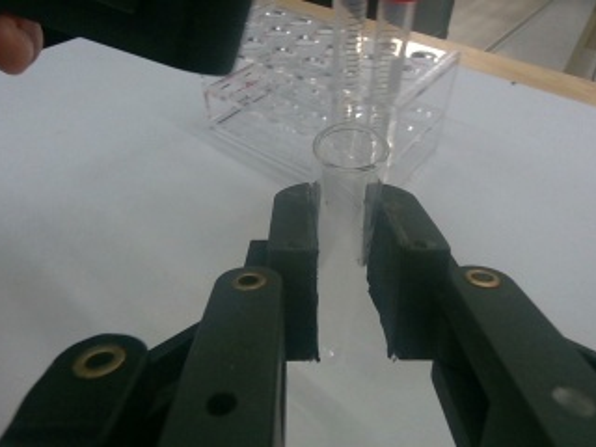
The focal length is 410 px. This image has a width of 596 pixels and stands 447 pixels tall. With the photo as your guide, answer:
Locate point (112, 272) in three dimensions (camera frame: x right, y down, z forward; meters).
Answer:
(-0.099, 0.027, 0.221)

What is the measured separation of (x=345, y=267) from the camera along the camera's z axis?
0.311 feet

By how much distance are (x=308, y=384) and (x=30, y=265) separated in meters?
0.165

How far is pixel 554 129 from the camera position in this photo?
0.310 metres

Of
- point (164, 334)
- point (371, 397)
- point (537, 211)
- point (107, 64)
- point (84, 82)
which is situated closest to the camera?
point (371, 397)

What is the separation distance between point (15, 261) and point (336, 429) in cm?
19.3

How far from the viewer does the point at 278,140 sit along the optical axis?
284 millimetres

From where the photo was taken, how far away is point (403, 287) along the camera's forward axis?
0.079 metres

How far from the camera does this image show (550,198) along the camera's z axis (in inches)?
10.09

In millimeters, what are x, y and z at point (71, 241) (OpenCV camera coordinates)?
(-130, 10, 237)

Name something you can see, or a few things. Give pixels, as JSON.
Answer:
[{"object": "clear uncapped tube", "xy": [347, 177]}]

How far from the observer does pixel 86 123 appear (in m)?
0.323

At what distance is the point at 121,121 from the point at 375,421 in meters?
0.284

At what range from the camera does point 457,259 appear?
22.3 cm

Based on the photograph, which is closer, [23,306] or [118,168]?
[23,306]

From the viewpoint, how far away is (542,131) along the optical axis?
30.9 cm

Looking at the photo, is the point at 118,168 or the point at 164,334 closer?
the point at 164,334

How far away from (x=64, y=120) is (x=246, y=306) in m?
0.330
